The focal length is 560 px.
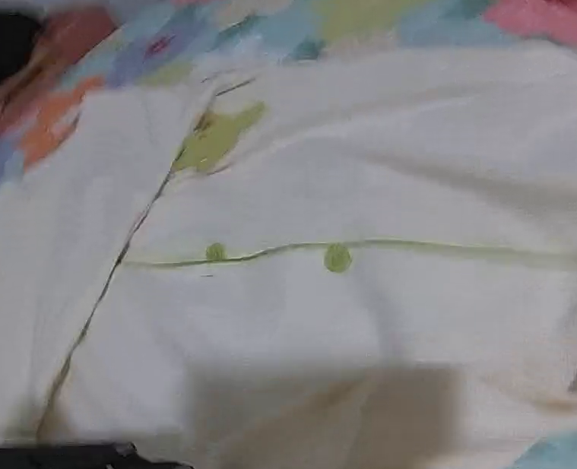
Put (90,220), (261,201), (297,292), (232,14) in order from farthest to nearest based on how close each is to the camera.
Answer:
(232,14), (90,220), (261,201), (297,292)

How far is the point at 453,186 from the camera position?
0.35 m

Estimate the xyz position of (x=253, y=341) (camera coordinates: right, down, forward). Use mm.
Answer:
(-20, 61, 325)

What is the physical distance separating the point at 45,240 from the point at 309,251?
0.29 metres

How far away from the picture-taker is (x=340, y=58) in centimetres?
55.1

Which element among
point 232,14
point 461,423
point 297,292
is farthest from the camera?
point 232,14

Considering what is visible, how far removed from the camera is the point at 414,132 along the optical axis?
40.8cm

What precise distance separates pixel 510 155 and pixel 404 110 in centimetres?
10.7

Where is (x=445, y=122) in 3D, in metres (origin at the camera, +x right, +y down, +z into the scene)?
(0.114, -0.084, 0.401)

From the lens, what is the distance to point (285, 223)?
15.29 inches

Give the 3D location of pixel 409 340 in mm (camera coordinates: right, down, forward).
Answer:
(62, 52, 285)

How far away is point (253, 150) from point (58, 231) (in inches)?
7.91

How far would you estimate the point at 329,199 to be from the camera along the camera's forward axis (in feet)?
1.27

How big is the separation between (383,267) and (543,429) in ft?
0.43

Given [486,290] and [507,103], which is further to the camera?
[507,103]

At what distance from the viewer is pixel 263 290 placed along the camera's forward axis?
35.0cm

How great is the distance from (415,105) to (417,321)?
0.21 meters

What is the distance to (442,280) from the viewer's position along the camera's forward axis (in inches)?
11.95

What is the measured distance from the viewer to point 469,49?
472 millimetres

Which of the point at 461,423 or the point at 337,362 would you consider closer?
the point at 461,423

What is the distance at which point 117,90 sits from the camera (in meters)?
0.75

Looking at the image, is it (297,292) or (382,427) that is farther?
(297,292)

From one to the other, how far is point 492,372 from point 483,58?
0.961 feet
